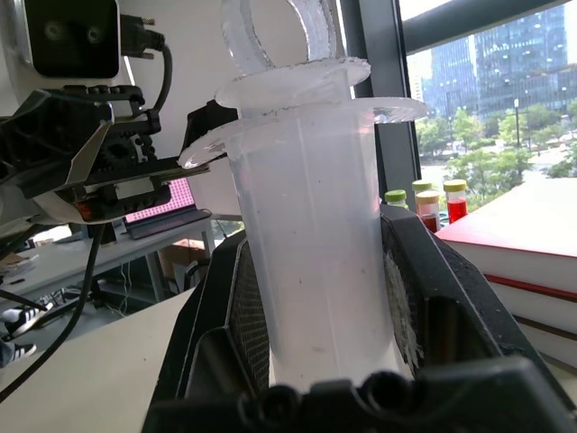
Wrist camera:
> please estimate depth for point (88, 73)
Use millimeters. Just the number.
144
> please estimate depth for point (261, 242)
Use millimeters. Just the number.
81
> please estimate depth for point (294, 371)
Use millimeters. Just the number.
87
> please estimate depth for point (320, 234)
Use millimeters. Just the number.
75
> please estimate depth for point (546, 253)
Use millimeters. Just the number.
264
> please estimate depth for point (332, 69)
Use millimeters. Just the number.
73
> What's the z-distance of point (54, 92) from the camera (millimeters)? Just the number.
148
